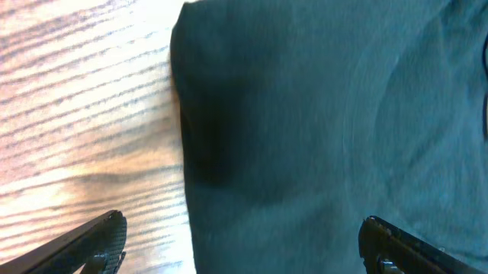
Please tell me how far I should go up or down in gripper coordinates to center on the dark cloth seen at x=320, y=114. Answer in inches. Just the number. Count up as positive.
0.8
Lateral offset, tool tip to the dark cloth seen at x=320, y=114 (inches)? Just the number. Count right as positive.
1.8
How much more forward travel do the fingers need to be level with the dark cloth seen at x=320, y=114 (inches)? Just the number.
2.6
